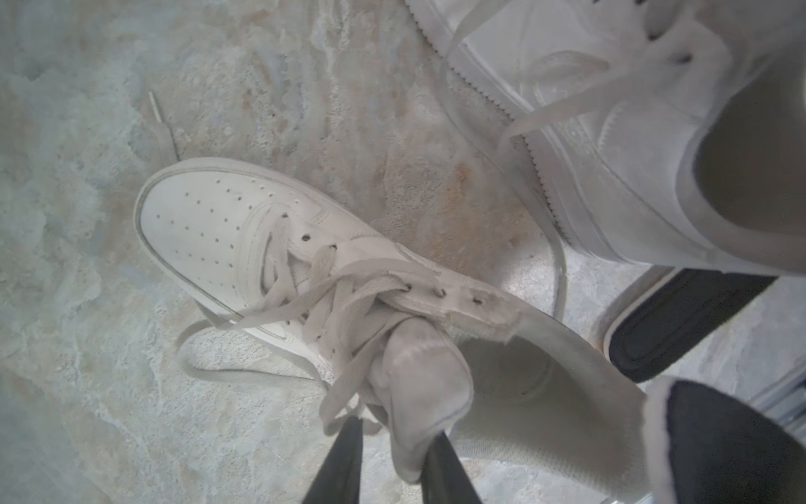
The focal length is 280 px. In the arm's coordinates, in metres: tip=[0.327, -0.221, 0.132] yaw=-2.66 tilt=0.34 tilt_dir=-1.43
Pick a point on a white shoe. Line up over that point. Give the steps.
White shoe: at (208, 218)
Where the gripper would land: (391, 424)
Error right in the image ≈ -0.090 m
Error up in the image ≈ 0.066 m
Image right, in the arm's axes = (cos(yaw), sin(yaw)) = (cos(-2.66), sin(-2.66)) = (-0.886, -0.463)
Image up, in the arm's axes = (-sin(yaw), cos(yaw)) = (0.463, -0.886)
Move = error right × image right + error up × image up = -0.090 × (-0.886, -0.463) + 0.066 × (0.463, -0.886) = (0.110, -0.017) m
Target = tip + move = (0.327, -0.221) + (0.110, -0.017) = (0.437, -0.238) m
Distance to move = √(0.110² + (-0.017)²) = 0.111 m
Lined up before the move (within 0.02 m)? 0.111 ≥ 0.02, so no
